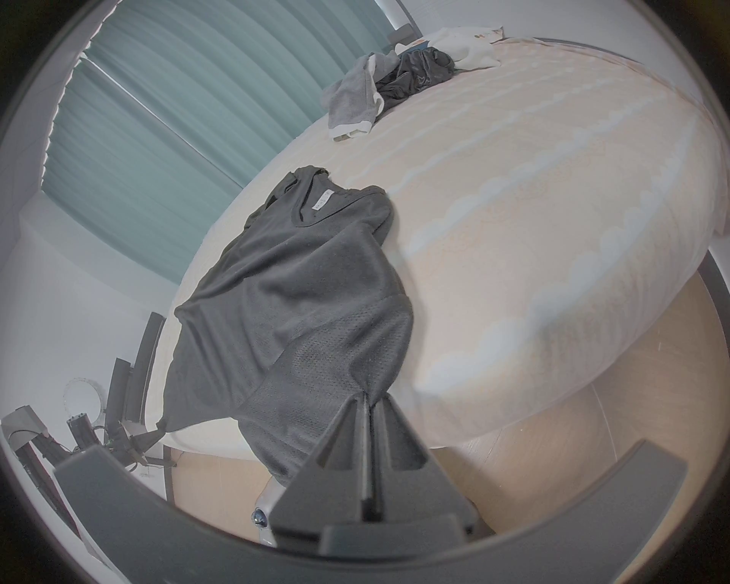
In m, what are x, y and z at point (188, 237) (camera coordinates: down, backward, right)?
(-0.574, -1.579, -1.829)

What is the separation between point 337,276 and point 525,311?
110mm

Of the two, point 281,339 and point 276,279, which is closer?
point 281,339

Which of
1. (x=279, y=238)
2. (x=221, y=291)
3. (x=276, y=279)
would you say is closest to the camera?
(x=276, y=279)

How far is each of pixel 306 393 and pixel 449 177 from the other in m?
0.183

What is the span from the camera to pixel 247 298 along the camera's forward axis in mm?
215

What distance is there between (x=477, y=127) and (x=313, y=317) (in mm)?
245

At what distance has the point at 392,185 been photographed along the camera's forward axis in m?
0.172

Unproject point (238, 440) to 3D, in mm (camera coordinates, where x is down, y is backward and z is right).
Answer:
(160, -159, -136)

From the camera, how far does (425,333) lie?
9.9 centimetres

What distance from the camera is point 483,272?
93mm

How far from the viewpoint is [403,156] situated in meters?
0.191

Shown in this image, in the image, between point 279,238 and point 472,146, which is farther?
point 279,238

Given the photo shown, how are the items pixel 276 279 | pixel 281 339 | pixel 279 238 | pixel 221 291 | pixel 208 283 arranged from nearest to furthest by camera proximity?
pixel 281 339 → pixel 276 279 → pixel 279 238 → pixel 221 291 → pixel 208 283

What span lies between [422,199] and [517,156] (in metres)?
0.085

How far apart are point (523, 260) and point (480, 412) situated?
79 millimetres

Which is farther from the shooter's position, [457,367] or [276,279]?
[276,279]

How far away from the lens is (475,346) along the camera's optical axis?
0.274 feet

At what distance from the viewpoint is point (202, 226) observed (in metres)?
1.560

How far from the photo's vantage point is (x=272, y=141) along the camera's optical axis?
1.208 m

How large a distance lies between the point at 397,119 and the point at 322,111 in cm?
141.4

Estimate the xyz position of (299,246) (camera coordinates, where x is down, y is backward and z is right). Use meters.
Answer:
(-0.046, -0.188, -0.065)

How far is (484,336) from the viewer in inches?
3.25
